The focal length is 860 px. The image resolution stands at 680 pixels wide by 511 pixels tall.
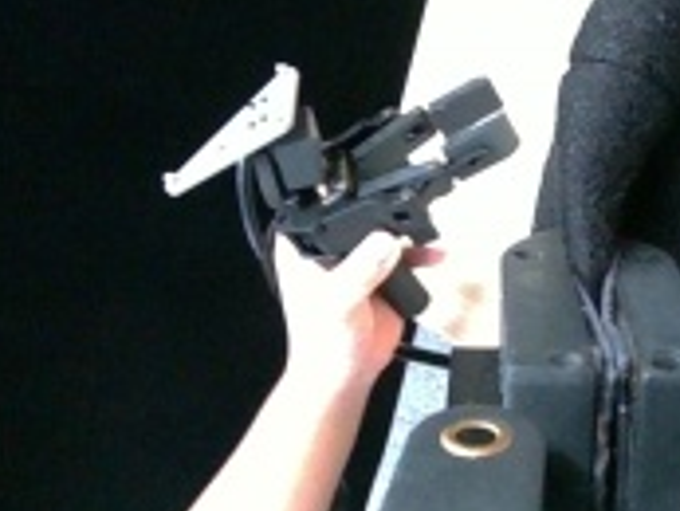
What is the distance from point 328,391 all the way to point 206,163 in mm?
147

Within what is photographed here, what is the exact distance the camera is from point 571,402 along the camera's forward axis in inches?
3.21

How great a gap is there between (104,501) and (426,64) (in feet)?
3.592

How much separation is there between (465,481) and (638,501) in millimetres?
23

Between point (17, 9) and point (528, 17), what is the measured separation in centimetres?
89.2

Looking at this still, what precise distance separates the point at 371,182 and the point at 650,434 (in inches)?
15.92

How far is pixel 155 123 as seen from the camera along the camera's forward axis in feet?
4.372

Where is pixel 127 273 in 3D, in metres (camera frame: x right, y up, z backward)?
(-0.313, -0.027, -1.392)

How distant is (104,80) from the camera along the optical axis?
1.296 metres

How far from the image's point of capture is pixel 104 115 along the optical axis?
51.61 inches

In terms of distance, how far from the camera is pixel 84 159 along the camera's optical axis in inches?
52.01

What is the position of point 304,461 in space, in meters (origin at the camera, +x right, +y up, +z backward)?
(-0.018, -0.119, -0.504)

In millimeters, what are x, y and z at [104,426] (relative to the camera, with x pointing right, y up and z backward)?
(-365, -273, -1463)

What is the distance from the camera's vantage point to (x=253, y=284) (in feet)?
4.774

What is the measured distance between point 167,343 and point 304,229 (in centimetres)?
102.3

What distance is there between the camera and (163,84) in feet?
4.327

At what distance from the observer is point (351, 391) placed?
0.508 meters

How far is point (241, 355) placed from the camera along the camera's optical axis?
4.886 feet
